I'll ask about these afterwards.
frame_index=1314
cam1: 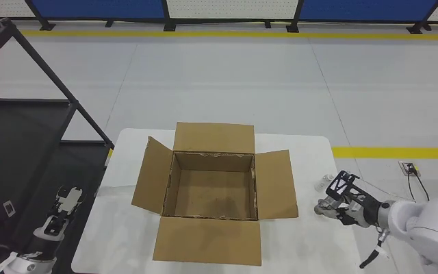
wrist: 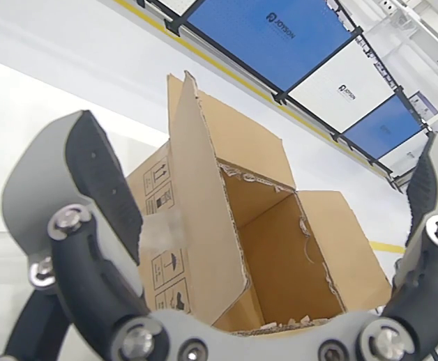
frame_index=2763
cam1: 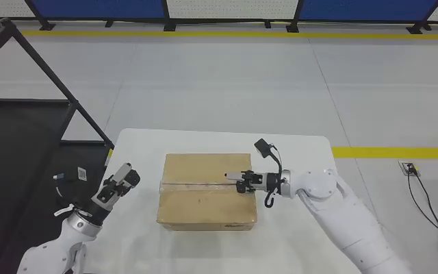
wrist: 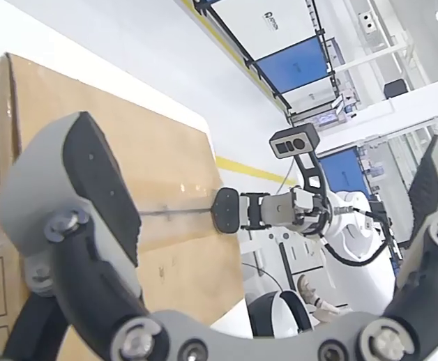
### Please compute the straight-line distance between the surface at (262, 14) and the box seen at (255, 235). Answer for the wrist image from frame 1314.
About 8.1 feet apart.

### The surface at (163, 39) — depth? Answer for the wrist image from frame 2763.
Looks like 7.6 feet.

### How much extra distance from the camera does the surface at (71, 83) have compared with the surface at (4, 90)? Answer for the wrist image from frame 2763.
Approximately 0.2 feet.

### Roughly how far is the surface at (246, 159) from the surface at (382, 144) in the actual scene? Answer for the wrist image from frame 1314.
Estimated: 15.1 feet.

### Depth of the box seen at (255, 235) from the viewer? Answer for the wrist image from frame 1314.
I'd estimate 2.3 feet.

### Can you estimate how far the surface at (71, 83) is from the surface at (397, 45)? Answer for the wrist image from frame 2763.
Roughly 22.7 feet.

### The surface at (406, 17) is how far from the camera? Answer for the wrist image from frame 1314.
Estimated at 18.9 feet.

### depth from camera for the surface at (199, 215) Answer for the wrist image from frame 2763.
I'd estimate 1.4 feet.

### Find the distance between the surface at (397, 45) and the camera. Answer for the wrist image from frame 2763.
18.7 feet from the camera.

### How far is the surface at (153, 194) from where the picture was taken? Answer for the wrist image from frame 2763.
1.1 feet or so.

